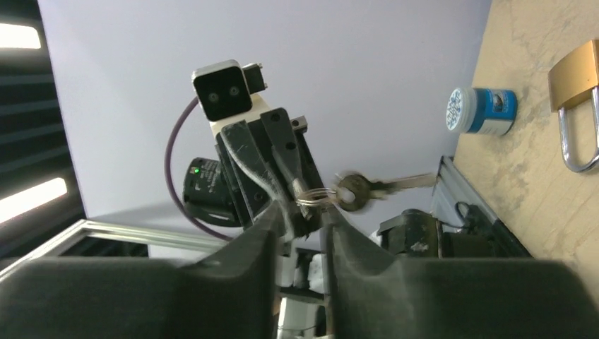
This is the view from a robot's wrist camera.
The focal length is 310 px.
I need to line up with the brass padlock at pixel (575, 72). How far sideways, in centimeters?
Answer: 25.2 centimeters to the right.
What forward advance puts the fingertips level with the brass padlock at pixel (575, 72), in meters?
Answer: 0.168 meters.
